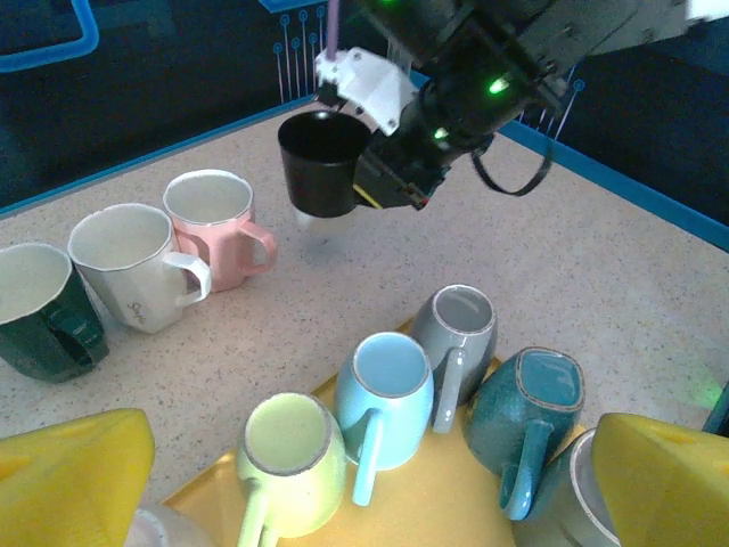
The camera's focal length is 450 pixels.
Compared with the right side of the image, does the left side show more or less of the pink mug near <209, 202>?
more

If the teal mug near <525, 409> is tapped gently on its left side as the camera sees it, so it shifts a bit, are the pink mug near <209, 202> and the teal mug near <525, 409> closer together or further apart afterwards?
further apart

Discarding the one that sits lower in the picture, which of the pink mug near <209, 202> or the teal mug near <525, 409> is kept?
the pink mug

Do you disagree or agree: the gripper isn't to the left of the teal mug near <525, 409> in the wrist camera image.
disagree

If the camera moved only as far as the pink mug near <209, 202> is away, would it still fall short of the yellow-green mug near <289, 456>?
no

